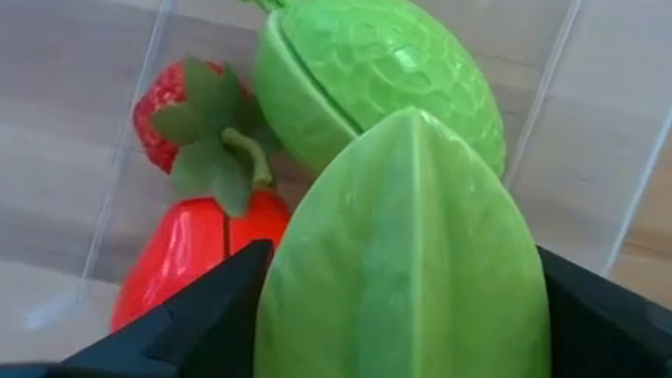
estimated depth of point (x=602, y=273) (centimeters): 16.3
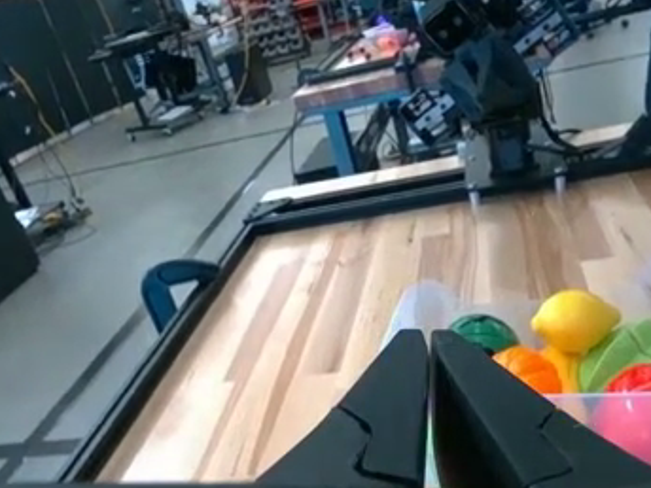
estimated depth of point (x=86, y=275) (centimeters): 339.1
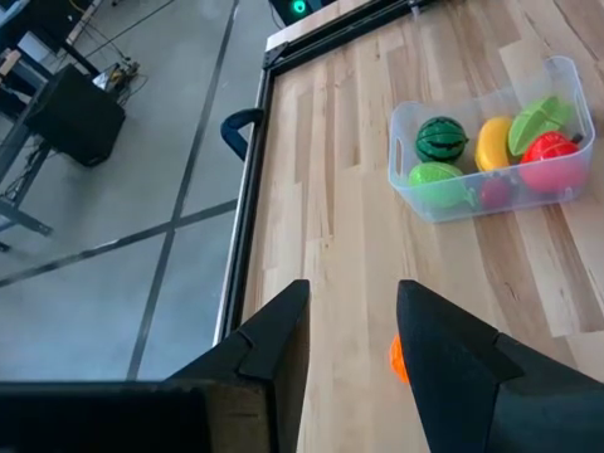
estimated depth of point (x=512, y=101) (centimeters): 48.0
